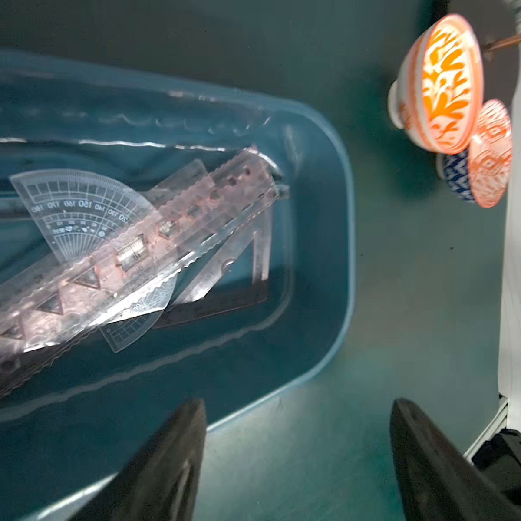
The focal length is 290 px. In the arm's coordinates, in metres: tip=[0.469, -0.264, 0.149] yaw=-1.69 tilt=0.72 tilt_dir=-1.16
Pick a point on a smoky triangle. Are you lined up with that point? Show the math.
Smoky triangle: at (219, 297)
Going straight down, the gripper lands at: (182, 311)
Gap right in the picture ≈ 0.027 m
Gap up in the picture ≈ 0.005 m
Picture right, in the arm's axes = (cos(yaw), sin(yaw)) = (cos(-1.69), sin(-1.69)) = (-0.119, -0.993)
Picture up, in the arm's axes = (-sin(yaw), cos(yaw)) = (0.993, -0.119)
Move = gap right × picture right + gap up × picture up = 0.027 × (-0.119, -0.993) + 0.005 × (0.993, -0.119) = (0.002, -0.027) m
Goal = tip + move = (0.469, -0.264) + (0.002, -0.027) = (0.471, -0.291) m
Length of the move = √(0.002² + (-0.027)²) = 0.027 m
Lined up (within 0.02 m)? 0.027 ≥ 0.02, so no
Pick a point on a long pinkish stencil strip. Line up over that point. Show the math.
Long pinkish stencil strip: at (112, 265)
Going straight down, the gripper lands at: (182, 311)
Gap right in the picture ≈ -0.039 m
Gap up in the picture ≈ 0.035 m
Picture right, in the arm's axes = (cos(yaw), sin(yaw)) = (cos(-1.69), sin(-1.69)) = (-0.119, -0.993)
Picture up, in the arm's axes = (-sin(yaw), cos(yaw)) = (0.993, -0.119)
Move = gap right × picture right + gap up × picture up = -0.039 × (-0.119, -0.993) + 0.035 × (0.993, -0.119) = (0.039, 0.035) m
Goal = tip + move = (0.469, -0.264) + (0.039, 0.035) = (0.508, -0.229) m
Length of the move = √(0.039² + 0.035²) = 0.052 m
Lined up before the move (within 0.02 m)? 0.052 ≥ 0.02, so no
